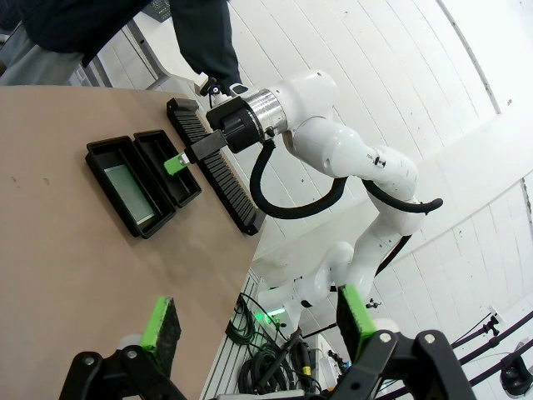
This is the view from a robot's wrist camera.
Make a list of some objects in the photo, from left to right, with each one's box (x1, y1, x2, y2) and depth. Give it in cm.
black plastic box: [86, 136, 176, 238]; 52.9 cm
black plastic box: [133, 130, 202, 208]; 68.0 cm
black ridged rack: [167, 98, 266, 236]; 87.1 cm

